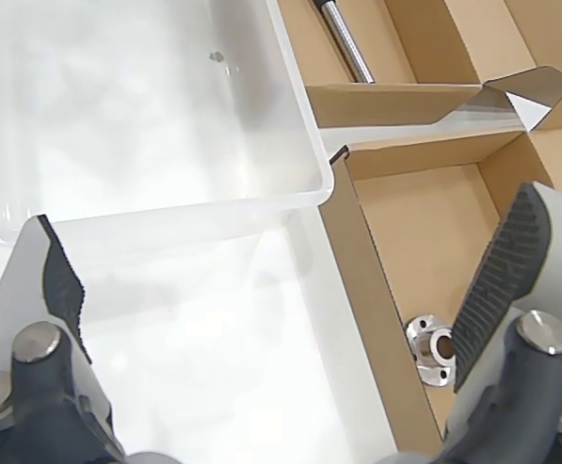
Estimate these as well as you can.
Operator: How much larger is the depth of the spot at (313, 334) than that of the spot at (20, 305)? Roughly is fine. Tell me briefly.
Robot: Around 11 in, I think.
